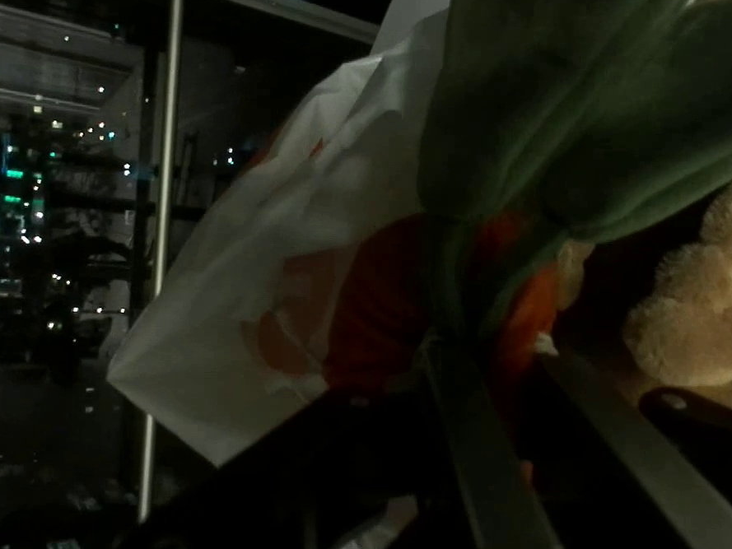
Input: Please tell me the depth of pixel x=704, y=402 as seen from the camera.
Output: 12.0 centimetres
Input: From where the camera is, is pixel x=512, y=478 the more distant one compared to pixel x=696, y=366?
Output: no
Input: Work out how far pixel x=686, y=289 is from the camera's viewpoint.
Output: 14.9 centimetres
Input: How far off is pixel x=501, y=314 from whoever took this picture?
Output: 13.3 centimetres
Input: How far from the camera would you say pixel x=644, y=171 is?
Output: 11.5 centimetres
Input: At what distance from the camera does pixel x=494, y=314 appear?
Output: 13.2 centimetres
